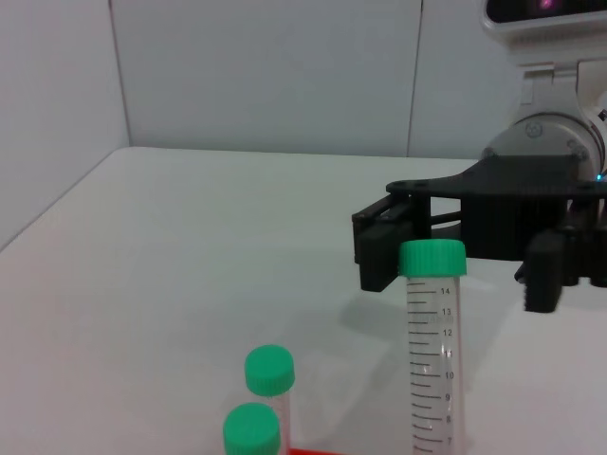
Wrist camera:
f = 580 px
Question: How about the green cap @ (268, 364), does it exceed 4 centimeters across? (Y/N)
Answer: N

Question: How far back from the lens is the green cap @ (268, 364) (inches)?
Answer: The green cap @ (268, 364) sits about 9.4 inches away.

